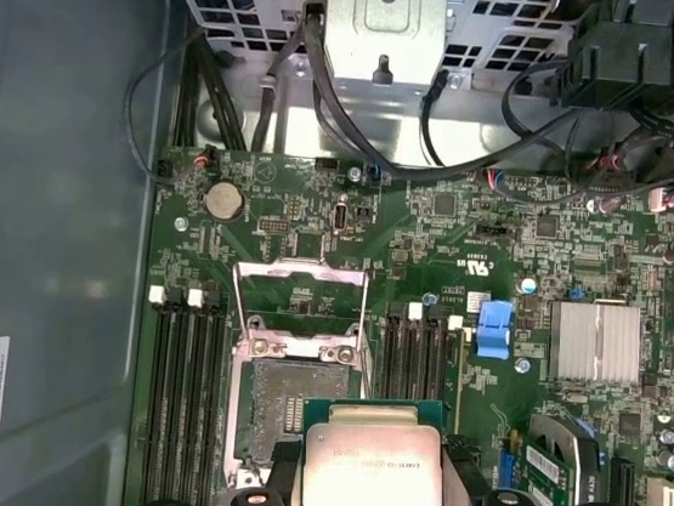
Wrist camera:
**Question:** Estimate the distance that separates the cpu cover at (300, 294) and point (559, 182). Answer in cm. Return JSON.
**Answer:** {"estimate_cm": 15.9}

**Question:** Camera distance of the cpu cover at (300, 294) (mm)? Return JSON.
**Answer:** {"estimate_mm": 266}

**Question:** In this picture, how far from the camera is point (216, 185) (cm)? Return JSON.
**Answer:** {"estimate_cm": 26.7}

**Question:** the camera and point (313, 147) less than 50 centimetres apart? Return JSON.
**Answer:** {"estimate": true}

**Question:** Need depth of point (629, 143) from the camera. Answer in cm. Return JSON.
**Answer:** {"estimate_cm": 25.7}

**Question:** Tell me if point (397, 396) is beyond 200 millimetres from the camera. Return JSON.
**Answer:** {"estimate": true}

